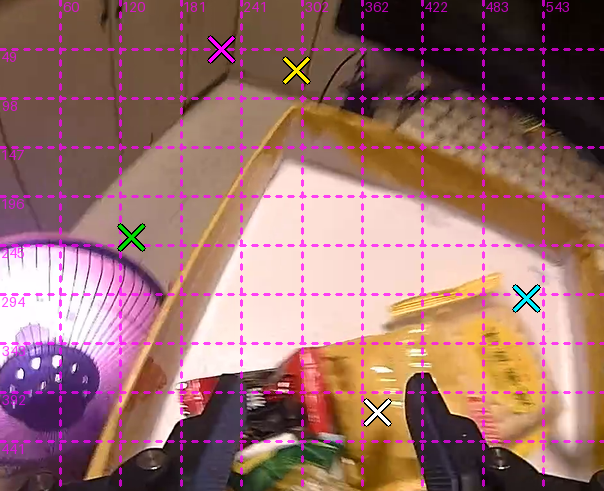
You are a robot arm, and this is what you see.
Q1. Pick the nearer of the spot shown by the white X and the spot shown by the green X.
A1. The spot shown by the white X sits closer.

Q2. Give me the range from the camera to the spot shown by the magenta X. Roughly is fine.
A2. It's 1436 mm away.

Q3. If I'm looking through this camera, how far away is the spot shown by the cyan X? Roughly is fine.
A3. The camera is 231 mm from the spot shown by the cyan X.

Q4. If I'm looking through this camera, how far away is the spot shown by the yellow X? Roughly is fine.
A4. Approximately 1568 mm.

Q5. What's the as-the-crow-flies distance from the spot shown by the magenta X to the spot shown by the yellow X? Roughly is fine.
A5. Looks like 331 mm.

